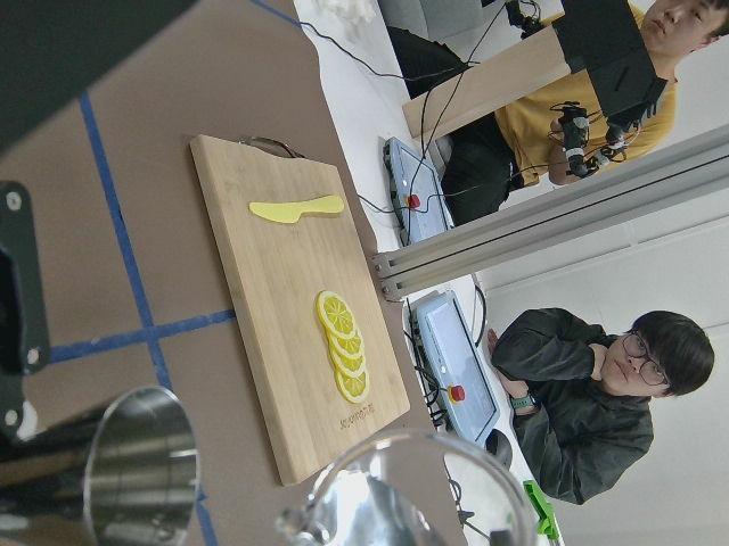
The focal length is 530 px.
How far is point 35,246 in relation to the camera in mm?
167

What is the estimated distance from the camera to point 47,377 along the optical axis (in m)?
0.33

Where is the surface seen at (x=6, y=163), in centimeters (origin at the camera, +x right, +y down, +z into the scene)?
(-23.8, -7.2, 34.8)

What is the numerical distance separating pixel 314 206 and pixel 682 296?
2177 millimetres

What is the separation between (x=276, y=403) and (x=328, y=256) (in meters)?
0.20

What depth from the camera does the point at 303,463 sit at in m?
0.47

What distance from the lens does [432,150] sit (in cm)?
153.8

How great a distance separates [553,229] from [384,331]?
0.24 metres

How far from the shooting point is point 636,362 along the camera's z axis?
4.088 ft

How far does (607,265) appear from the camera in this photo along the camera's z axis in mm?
2368

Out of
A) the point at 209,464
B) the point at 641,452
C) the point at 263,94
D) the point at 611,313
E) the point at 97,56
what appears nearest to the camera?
the point at 97,56

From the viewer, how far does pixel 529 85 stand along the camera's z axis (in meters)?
1.24

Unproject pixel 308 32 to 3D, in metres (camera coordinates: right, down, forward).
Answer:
(-0.113, -0.469, 1.033)

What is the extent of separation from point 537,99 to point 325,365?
1.29 meters

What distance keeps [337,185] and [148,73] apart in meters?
0.26

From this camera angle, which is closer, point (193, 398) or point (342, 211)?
point (193, 398)

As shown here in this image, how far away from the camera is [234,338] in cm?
47.0

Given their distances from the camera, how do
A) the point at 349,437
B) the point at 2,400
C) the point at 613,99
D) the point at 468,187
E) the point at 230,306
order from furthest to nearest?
1. the point at 468,187
2. the point at 613,99
3. the point at 349,437
4. the point at 230,306
5. the point at 2,400

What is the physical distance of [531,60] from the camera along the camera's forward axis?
121.0 centimetres

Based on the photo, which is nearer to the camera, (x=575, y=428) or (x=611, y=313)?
(x=575, y=428)

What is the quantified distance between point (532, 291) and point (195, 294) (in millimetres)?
2291

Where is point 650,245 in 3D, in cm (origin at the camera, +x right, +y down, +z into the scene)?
(123.5, -11.3, 227.9)

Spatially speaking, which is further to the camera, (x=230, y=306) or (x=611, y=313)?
(x=611, y=313)
